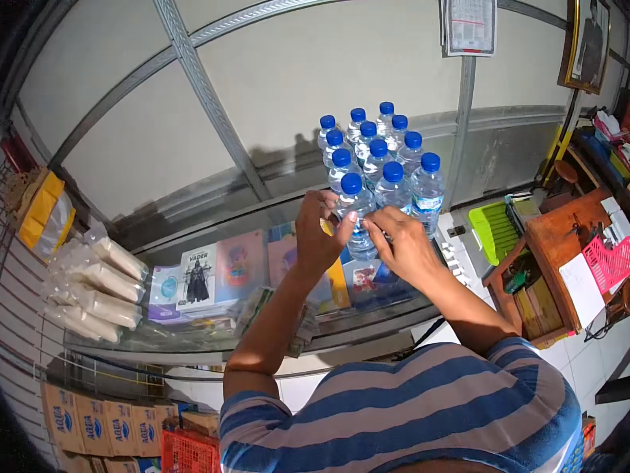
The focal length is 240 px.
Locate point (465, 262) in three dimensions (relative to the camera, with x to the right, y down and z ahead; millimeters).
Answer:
(1049, 195, 1464)

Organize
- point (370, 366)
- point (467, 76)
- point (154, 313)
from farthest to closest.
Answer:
point (467, 76), point (154, 313), point (370, 366)

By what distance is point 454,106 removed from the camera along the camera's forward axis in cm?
98.7

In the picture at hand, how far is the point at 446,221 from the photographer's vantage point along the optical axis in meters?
1.698

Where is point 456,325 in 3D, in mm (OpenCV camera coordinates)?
(229, 150, 330)

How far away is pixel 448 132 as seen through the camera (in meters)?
1.099

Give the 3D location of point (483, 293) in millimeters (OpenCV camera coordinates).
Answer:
(1130, 402, 1325)

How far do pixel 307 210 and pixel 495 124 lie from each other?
4.788ft

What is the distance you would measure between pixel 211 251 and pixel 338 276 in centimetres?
41.0

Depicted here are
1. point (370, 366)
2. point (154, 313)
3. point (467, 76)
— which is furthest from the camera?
point (467, 76)

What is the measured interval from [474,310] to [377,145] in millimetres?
317

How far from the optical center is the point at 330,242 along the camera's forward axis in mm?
352

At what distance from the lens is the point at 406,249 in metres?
0.307

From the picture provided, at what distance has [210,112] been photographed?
0.915 meters

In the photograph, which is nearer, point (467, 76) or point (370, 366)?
point (370, 366)

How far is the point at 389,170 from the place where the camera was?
0.347 meters

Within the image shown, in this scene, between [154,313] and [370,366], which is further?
[154,313]

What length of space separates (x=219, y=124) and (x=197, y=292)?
29.49 inches

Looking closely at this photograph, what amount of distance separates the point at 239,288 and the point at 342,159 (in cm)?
44.7

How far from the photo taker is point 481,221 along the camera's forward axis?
1.237m

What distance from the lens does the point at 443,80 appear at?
905 millimetres

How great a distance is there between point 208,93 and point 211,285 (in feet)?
2.577
